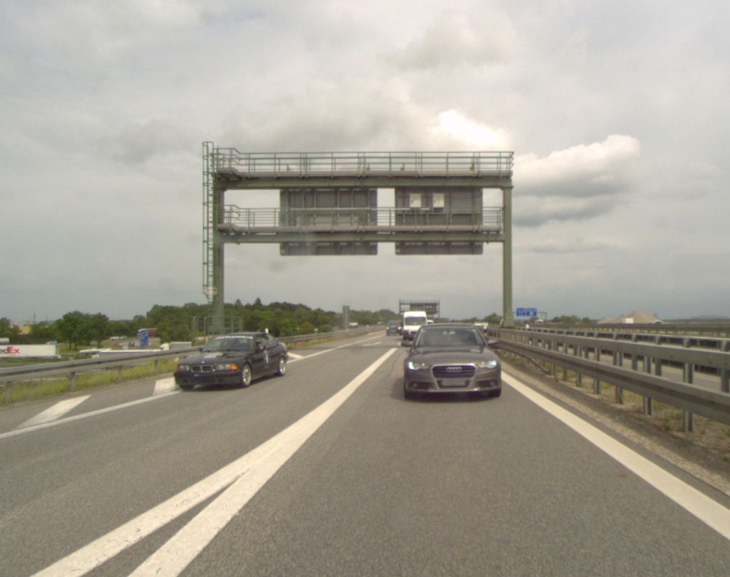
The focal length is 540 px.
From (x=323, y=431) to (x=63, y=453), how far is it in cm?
349

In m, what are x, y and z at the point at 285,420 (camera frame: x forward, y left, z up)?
(9.23, 1.30, -2.24)

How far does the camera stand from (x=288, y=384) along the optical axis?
14.6 meters

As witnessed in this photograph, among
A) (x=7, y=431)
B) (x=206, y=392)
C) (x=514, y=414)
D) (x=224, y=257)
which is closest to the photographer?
(x=514, y=414)

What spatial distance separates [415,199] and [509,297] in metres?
7.22

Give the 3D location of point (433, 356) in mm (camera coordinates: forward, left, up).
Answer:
(11520, -1504, -1444)

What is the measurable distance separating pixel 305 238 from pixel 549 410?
21.4m

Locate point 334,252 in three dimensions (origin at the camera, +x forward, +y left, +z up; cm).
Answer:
(3015, 153, 194)

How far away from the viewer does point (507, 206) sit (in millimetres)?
28191

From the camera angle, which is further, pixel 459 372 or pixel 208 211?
pixel 208 211

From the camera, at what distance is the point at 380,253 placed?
98.1 feet

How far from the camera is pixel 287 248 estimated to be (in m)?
30.4

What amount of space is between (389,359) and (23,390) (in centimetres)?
1273

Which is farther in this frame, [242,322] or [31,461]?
[242,322]

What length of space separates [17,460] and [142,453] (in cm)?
158

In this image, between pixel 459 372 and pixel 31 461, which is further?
pixel 459 372

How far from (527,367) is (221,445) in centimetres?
1200

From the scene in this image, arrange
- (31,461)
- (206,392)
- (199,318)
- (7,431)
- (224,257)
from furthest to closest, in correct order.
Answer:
(224,257) > (199,318) > (206,392) > (7,431) > (31,461)

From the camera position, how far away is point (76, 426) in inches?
388

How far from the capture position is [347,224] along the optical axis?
98.0ft

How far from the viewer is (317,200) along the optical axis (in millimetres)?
30167

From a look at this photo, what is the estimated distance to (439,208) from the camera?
3069 centimetres

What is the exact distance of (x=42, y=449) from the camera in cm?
814
